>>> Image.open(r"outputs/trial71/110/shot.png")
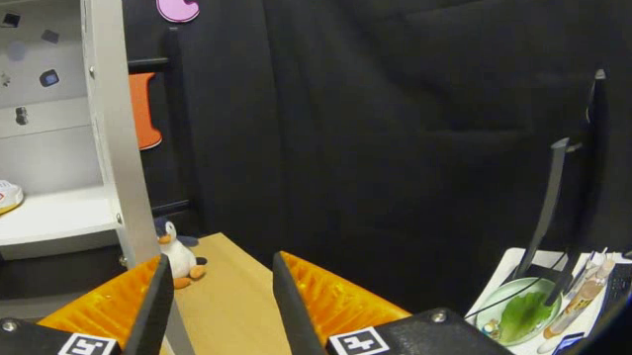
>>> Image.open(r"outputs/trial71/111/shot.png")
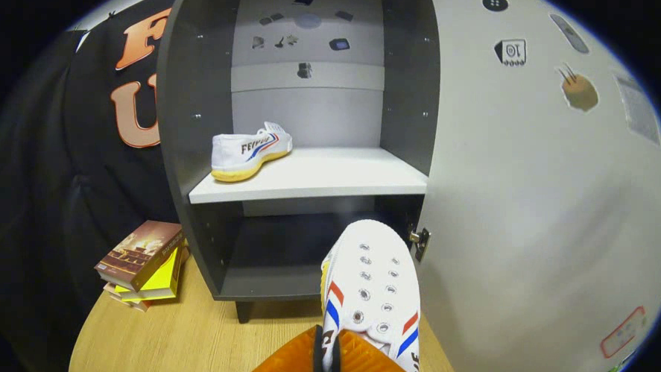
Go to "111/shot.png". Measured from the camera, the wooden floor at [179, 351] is 29.4 cm away.
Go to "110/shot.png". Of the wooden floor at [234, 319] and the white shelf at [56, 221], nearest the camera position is the white shelf.
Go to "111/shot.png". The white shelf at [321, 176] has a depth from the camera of 34.1 cm.
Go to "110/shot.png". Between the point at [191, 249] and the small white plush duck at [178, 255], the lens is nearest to the small white plush duck at [178, 255].
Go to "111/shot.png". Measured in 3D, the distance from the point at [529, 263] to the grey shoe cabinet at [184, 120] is 41.9 cm.
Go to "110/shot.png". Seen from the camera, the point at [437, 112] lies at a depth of 83.8 cm.
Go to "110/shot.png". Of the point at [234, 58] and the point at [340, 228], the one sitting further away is the point at [340, 228].
